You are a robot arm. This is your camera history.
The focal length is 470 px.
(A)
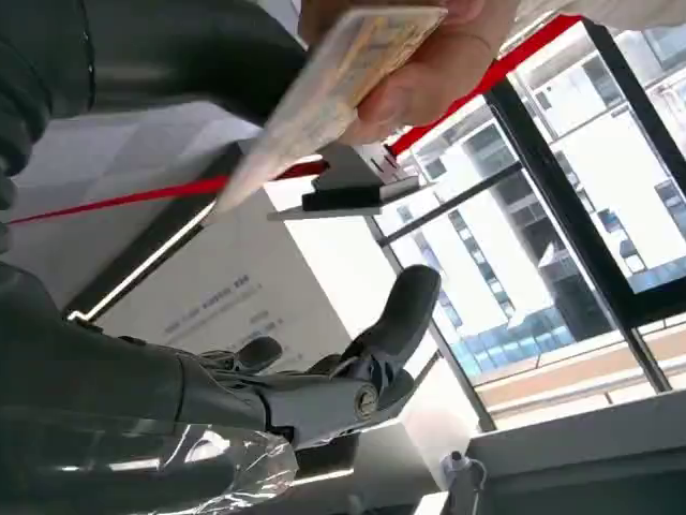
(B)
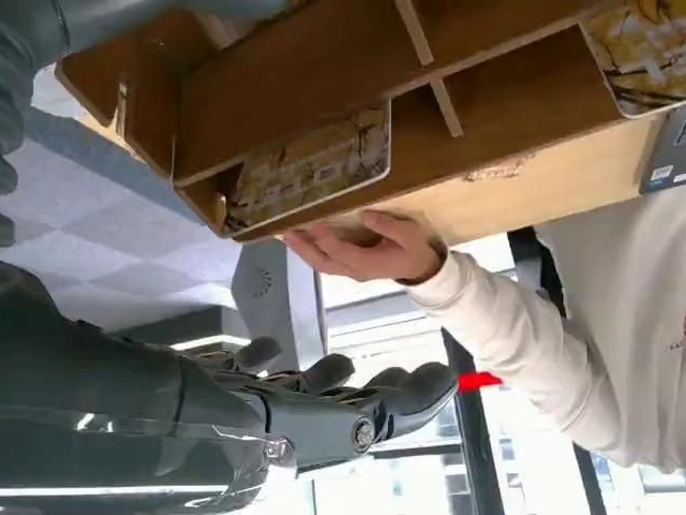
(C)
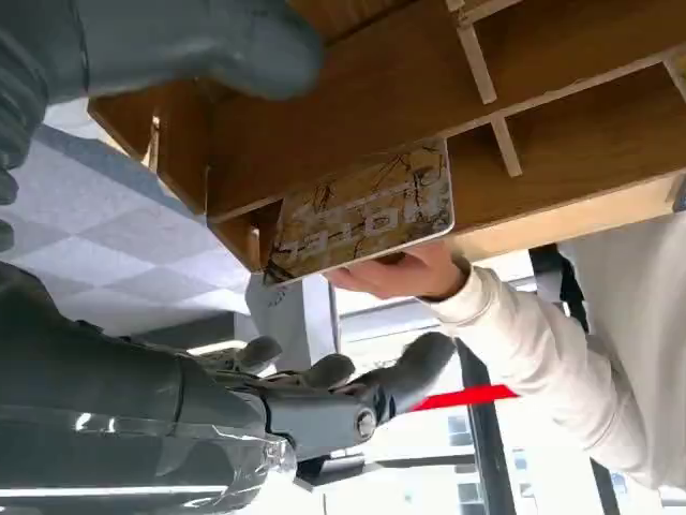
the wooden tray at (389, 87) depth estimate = 14 centimeters
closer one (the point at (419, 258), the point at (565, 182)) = The point at (565, 182)
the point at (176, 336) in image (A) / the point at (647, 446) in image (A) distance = 391 centimeters
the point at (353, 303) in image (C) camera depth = 352 centimeters
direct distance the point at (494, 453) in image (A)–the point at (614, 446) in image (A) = 89 centimeters
